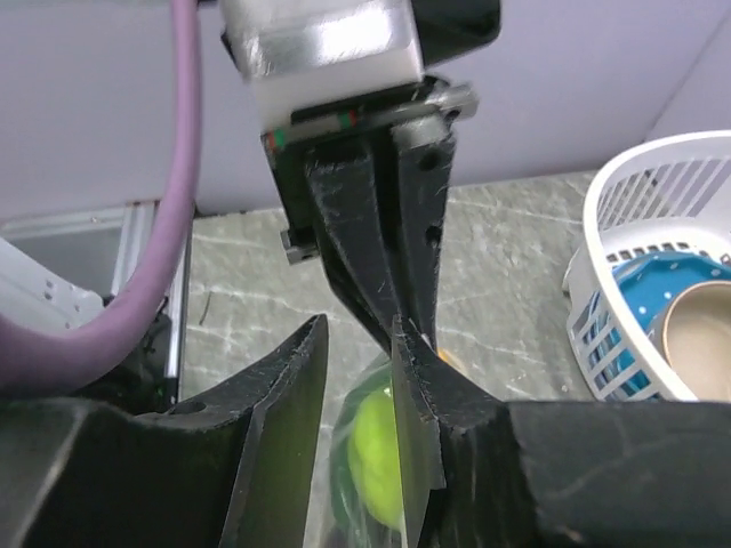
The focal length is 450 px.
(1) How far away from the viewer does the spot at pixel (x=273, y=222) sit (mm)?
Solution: approximately 641 millimetres
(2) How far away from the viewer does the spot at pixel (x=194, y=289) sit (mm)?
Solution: approximately 576 millimetres
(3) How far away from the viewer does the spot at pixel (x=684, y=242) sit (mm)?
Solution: approximately 610 millimetres
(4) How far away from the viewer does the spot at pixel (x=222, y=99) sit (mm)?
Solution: approximately 538 millimetres
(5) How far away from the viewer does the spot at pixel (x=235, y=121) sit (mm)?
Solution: approximately 566 millimetres
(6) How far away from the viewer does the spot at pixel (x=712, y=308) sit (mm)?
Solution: approximately 448 millimetres
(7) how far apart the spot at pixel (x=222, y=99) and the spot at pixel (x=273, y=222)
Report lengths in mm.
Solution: approximately 175 millimetres
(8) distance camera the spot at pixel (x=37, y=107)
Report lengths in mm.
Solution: approximately 505 millimetres
